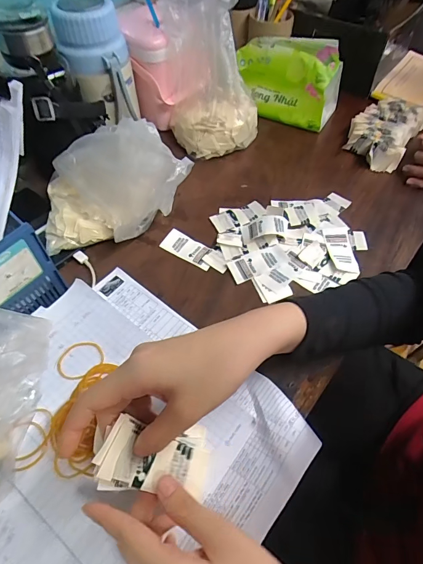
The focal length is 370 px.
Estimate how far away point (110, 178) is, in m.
0.412
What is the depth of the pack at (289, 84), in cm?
66.1
